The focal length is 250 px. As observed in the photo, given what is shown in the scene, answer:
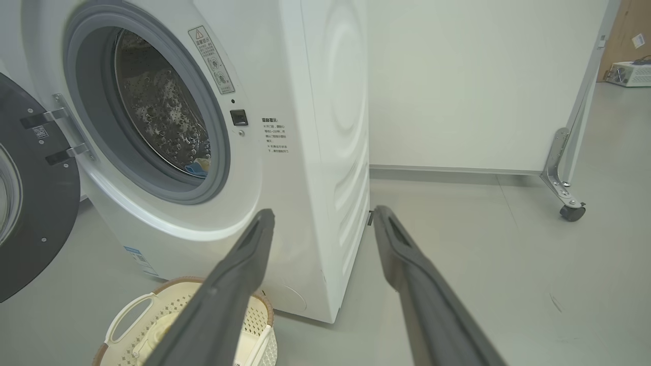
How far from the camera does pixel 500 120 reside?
0.788 m

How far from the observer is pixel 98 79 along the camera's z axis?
17.57 inches

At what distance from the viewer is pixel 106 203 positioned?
569mm

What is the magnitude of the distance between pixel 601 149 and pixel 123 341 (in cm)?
175.9

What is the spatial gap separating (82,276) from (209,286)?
1.069 metres

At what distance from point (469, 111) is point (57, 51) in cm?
99.5

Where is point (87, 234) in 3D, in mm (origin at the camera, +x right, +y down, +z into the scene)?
(-949, 211, 955)

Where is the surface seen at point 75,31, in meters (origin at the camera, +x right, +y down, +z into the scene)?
(-0.382, -0.228, 0.353)

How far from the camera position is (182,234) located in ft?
1.770

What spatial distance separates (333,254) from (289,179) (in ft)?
0.696

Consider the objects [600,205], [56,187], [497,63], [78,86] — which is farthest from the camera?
[600,205]

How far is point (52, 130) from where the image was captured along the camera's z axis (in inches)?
17.49

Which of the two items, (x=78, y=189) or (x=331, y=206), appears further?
(x=78, y=189)

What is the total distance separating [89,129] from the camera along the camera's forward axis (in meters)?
0.466

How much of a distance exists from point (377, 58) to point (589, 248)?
2.659 ft

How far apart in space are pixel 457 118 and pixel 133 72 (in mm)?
891

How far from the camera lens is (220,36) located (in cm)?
28.3

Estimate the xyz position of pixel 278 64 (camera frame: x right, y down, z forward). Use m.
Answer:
(-0.053, -0.131, 0.278)

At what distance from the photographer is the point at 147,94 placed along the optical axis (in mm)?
540

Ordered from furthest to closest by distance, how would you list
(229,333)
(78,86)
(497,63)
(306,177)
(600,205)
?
(600,205) → (497,63) → (78,86) → (306,177) → (229,333)

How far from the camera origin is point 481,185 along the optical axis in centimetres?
94.1

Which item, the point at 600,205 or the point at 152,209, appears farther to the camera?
the point at 600,205
